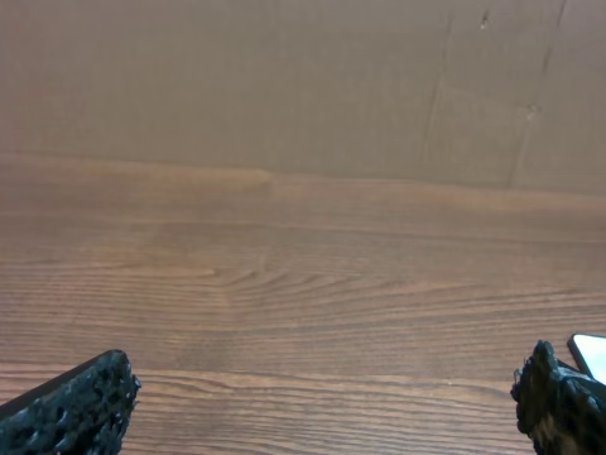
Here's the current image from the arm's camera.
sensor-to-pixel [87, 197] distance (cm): 52
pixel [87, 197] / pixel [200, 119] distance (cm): 18
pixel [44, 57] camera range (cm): 57
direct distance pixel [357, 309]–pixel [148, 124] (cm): 43
